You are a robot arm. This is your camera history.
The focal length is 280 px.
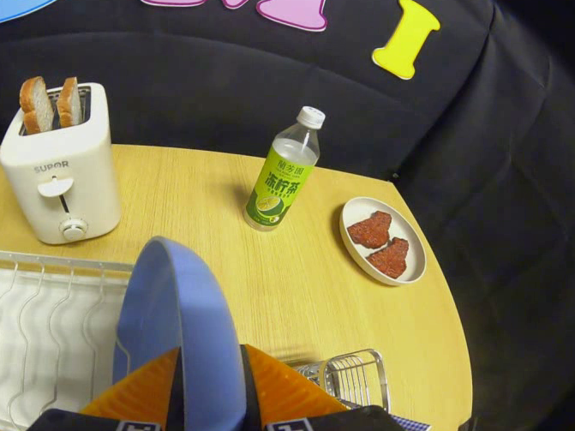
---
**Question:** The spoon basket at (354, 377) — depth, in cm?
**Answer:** 29.8 centimeters.

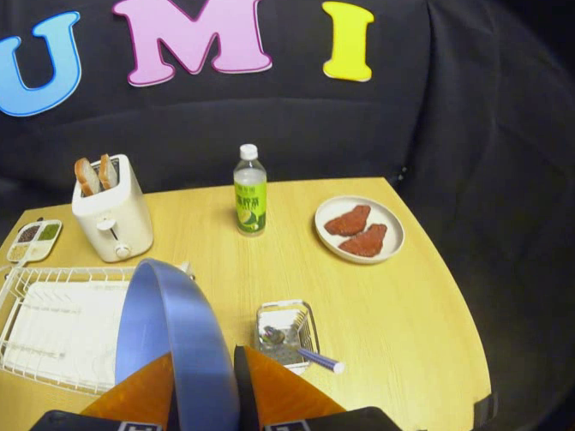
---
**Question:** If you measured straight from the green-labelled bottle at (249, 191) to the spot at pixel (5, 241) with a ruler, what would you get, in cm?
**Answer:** 71.3 centimeters.

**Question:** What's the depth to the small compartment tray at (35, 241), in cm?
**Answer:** 48.7 centimeters.

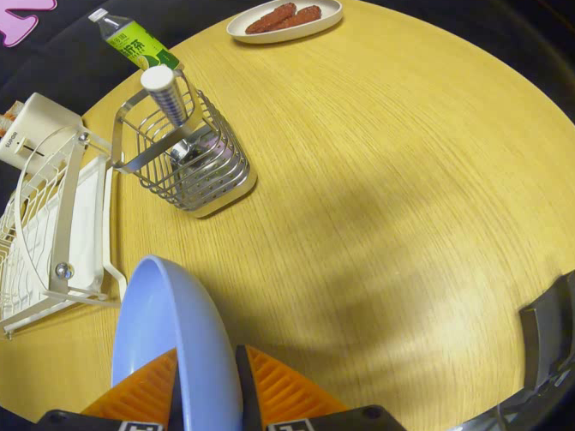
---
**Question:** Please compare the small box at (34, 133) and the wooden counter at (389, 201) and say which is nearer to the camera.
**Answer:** The wooden counter.

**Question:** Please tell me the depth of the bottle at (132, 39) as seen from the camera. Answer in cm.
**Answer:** 29.1 centimeters.

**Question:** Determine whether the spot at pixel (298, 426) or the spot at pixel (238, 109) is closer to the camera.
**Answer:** The spot at pixel (298, 426).

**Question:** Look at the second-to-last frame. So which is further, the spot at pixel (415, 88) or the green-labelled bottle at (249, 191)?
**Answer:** The spot at pixel (415, 88).

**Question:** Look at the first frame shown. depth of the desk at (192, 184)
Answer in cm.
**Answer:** 42.8 centimeters.

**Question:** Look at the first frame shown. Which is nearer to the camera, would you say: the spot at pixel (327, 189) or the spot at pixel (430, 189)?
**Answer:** The spot at pixel (327, 189).

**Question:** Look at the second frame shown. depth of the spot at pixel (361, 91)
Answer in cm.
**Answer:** 72.3 centimeters.

